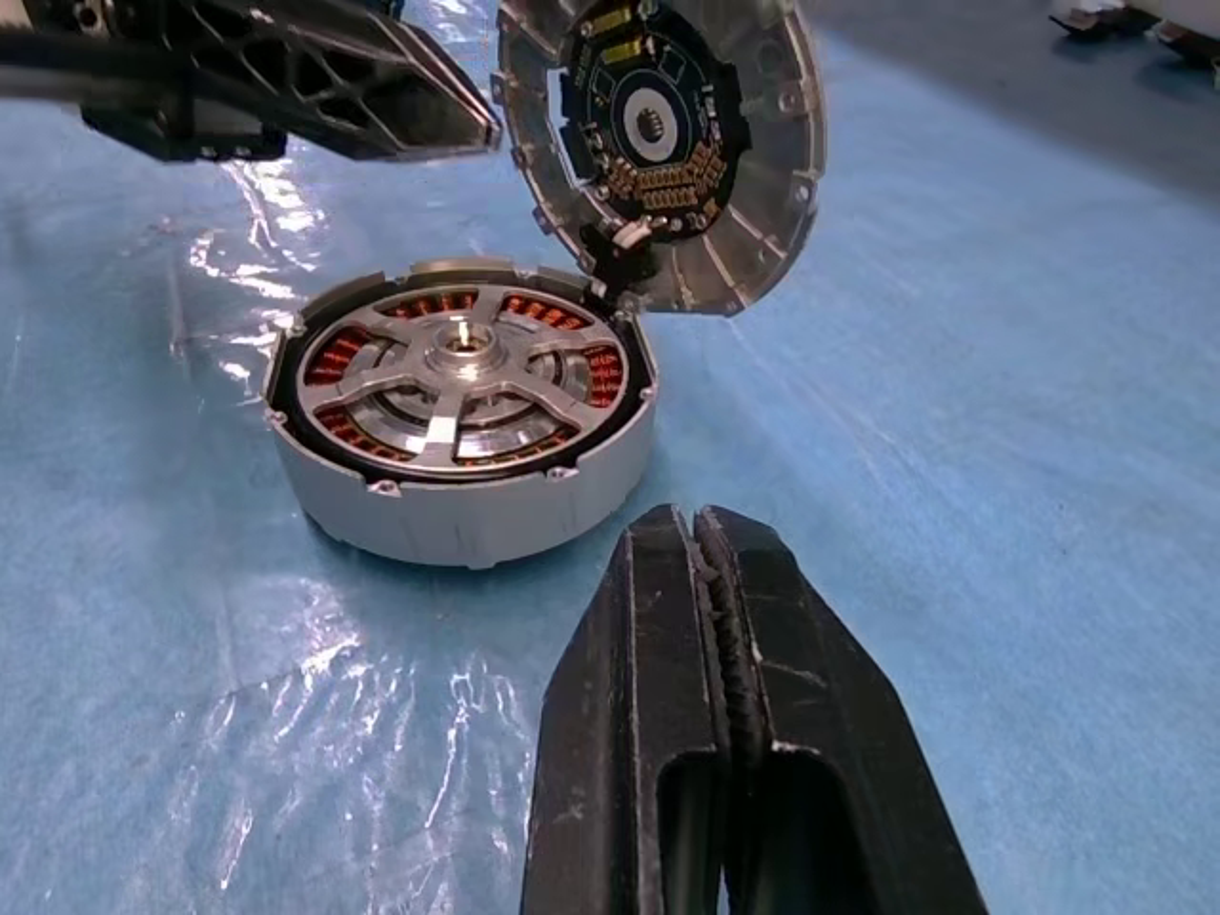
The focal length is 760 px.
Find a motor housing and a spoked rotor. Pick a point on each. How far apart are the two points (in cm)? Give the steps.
Motor housing: at (458, 502), depth ~ 14.9 cm
Spoked rotor: at (458, 372), depth ~ 17.4 cm
Difference in the image plane ~ 2.9 cm
Depth difference = 17.4 - 14.9 = 2.5 cm
Distance = sqrt(difference in the image plane**2 + depth difference**2) = sqrt(2.9**2 + 2.5**2) = 3.8 cm
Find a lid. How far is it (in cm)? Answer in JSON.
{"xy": [656, 143], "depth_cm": 16.9}
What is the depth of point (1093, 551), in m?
0.193
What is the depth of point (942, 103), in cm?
44.4
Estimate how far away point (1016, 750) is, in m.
0.153
